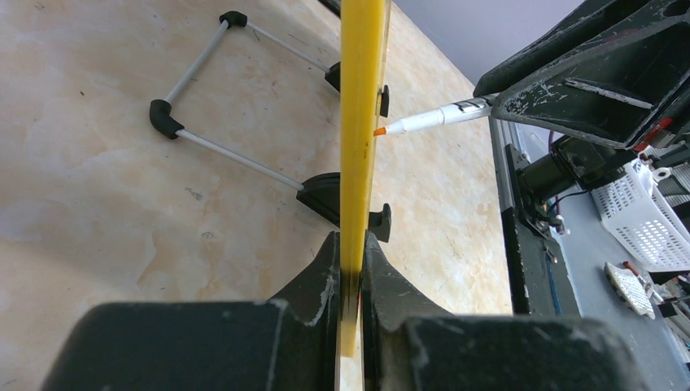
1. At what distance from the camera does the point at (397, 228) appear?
approx. 0.305 m
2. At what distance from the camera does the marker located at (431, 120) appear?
approx. 0.169 m
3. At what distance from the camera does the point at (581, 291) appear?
approx. 0.510 m
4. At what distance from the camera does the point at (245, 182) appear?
approx. 0.225 m
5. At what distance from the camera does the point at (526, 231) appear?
approx. 0.480 m
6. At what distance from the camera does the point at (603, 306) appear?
approx. 0.537 m
